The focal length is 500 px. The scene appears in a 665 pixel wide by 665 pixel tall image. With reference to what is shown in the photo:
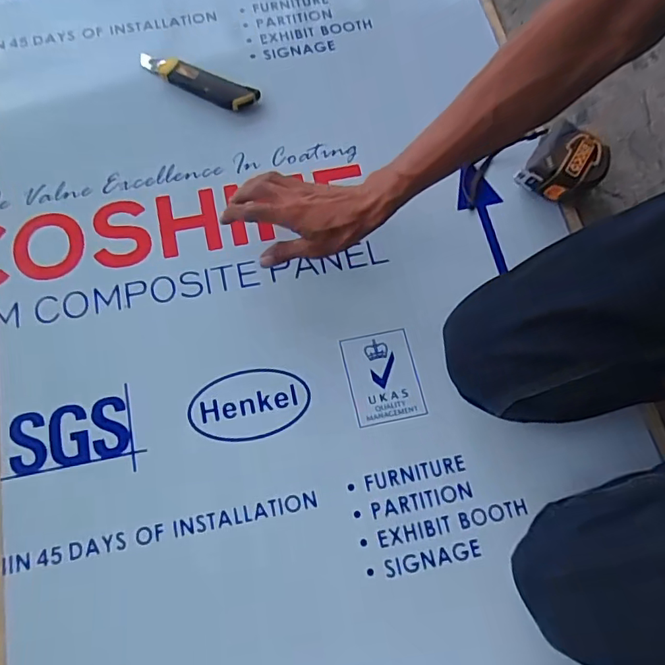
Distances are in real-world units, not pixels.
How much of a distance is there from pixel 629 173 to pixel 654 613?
488 mm

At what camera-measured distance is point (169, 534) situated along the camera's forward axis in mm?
485

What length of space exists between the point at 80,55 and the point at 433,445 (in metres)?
0.640

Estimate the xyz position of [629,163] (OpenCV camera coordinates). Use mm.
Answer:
(367, -213, 648)

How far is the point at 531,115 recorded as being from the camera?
402mm

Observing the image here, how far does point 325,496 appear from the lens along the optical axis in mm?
513

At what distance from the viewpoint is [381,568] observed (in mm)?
508

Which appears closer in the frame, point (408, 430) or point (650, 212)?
point (650, 212)

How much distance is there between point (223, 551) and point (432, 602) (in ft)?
0.668

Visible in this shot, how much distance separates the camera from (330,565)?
50.4 cm

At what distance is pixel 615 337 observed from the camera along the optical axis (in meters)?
0.411

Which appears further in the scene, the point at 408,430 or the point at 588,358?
the point at 408,430

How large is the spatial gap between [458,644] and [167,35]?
76.0cm

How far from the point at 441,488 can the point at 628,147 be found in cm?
48.5

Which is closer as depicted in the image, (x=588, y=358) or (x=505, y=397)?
(x=588, y=358)

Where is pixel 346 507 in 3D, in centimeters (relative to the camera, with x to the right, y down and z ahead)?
(1.1, 17.1, 51.5)

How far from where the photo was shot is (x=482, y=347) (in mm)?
464

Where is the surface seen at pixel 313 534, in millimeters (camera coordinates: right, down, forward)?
(-21, 195, 506)

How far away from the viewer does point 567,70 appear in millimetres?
371

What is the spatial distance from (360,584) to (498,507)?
0.515 feet

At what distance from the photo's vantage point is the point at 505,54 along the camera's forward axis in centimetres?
37.5
